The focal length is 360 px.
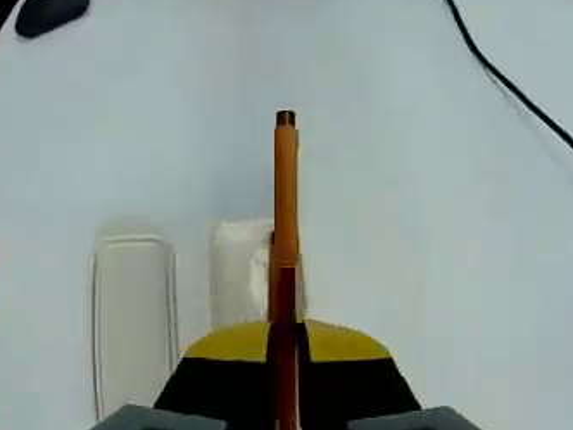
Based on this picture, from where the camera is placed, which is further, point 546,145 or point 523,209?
point 546,145

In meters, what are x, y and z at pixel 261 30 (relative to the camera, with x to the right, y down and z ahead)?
(-0.023, -0.173, 0.311)

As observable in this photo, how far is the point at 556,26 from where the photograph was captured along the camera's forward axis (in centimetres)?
36.6

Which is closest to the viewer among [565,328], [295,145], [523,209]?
[295,145]

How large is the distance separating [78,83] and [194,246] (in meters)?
0.19

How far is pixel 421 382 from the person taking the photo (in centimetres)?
19.5

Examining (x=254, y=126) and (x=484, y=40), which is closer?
(x=254, y=126)

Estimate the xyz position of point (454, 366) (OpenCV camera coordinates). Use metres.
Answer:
(0.104, 0.099, 0.199)

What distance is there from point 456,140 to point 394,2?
192mm

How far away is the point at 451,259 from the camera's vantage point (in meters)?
0.23

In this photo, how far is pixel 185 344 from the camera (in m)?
0.20

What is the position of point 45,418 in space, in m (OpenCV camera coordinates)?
(-0.149, 0.138, 0.169)

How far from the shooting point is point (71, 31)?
1.011 ft

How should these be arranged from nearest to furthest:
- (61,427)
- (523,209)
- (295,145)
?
(295,145) → (61,427) → (523,209)

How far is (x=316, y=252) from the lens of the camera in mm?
227

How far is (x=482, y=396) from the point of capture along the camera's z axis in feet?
0.62

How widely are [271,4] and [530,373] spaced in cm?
40.1

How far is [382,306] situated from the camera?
0.21 meters

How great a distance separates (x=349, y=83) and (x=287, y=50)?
0.07 meters

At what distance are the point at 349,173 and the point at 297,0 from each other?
0.21 metres

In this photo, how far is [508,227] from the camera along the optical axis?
9.41 inches

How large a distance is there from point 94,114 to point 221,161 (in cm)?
12.2

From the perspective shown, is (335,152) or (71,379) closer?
(71,379)
